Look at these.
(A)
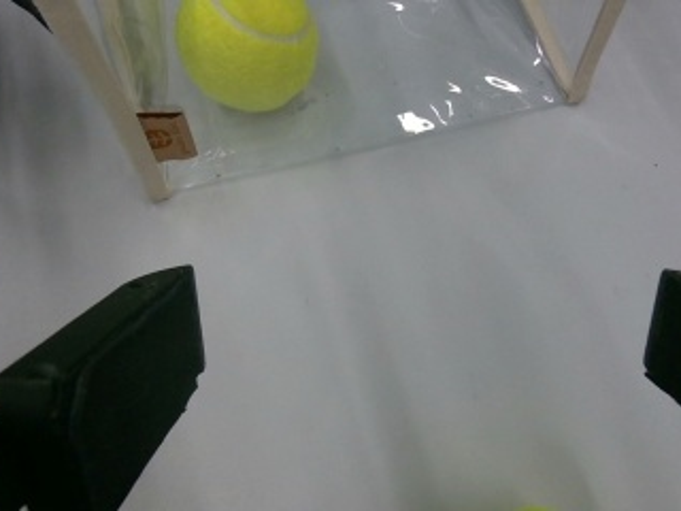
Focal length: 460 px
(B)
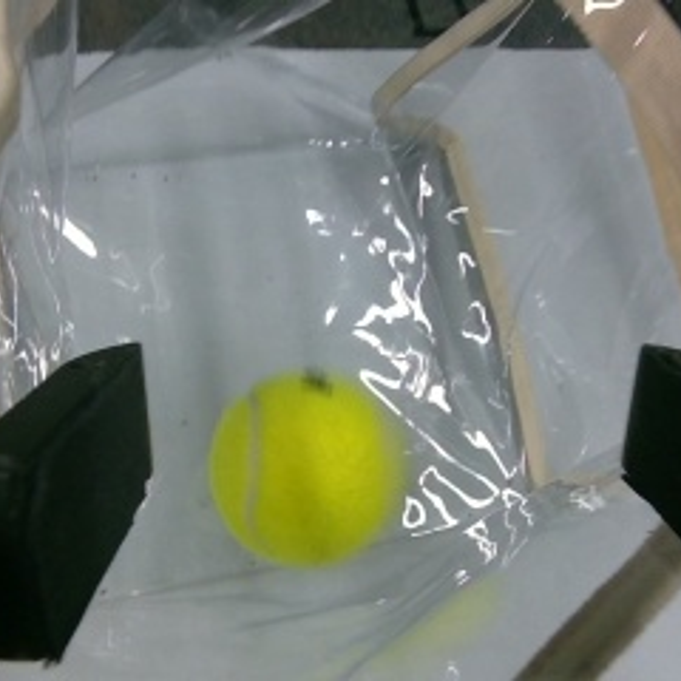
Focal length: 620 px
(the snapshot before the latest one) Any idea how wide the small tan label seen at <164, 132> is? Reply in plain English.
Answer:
Probably around 1.8 centimeters.
